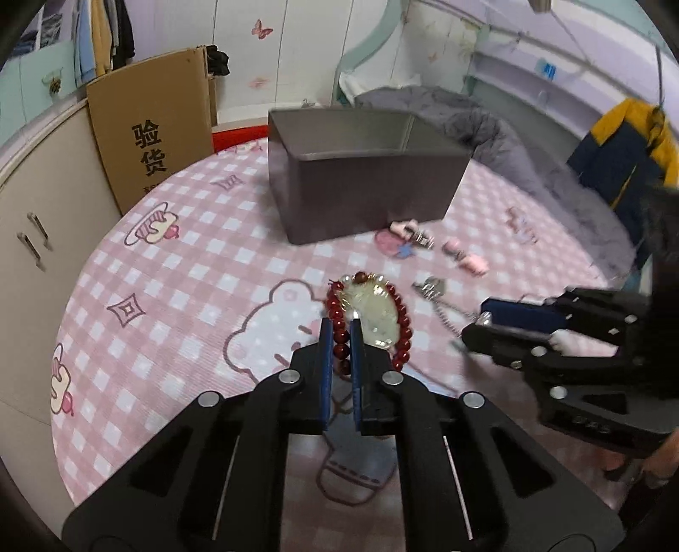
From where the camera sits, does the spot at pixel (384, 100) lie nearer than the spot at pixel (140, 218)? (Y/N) N.
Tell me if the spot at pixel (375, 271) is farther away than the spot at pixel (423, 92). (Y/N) N.
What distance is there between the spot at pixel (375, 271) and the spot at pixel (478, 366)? Roughly 3.6 in.
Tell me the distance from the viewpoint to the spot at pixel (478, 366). Roughly 5.3 in.
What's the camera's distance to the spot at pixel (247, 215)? Roughly 7.6 in.
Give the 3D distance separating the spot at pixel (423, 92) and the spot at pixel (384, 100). Roughly 12.2 in.
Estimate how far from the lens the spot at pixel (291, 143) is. Roughly 8.3 in.
